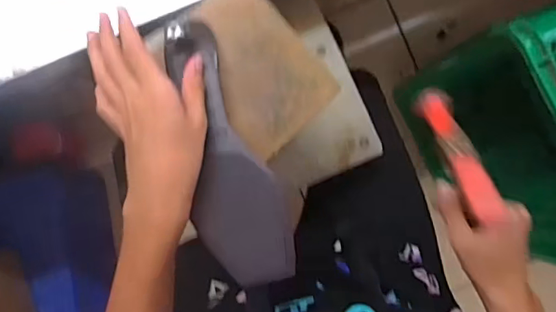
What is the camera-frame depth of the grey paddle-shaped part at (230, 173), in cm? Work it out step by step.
Opposite edges: (164, 30), (276, 281)
Actual size across the line of sight ≈ 24.1 cm
Size in pixels = √((276 - 164)² + (281 - 30)²) = 275 px
Focal length ≈ 490 px
Depth = focal length × actual size / size in pixels = 490 × 24.1 / 275 = 42.9 cm
